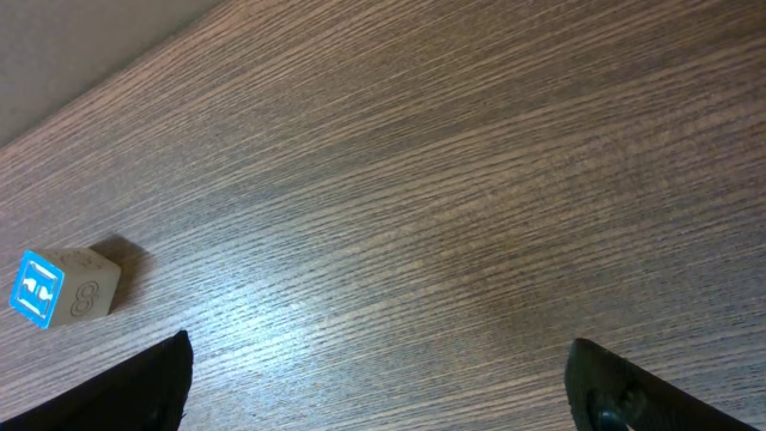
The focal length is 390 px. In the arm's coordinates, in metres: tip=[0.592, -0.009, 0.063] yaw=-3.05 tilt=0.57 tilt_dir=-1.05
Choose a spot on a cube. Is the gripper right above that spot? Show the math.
Cube: pixel (65, 286)
Going straight down, the gripper lands at: (422, 311)
Gap right in the picture ~ -0.161 m
Gap up in the picture ~ 0.008 m
Picture right, in the arm's axes = (cos(yaw), sin(yaw)) = (cos(-3.05), sin(-3.05)) = (-0.996, -0.091)
Picture up, in the arm's axes = (-sin(yaw), cos(yaw)) = (0.091, -0.996)
Move = gap right * picture right + gap up * picture up = -0.161 * (-0.996, -0.091) + 0.008 * (0.091, -0.996) = (0.161, 0.007) m
Goal = tip + move = (0.592, -0.009) + (0.161, 0.007) = (0.753, -0.002) m
Distance to move = sqrt(0.161**2 + 0.007**2) = 0.161 m
Lined up (within 0.02 m)? 0.161 >= 0.02, so no
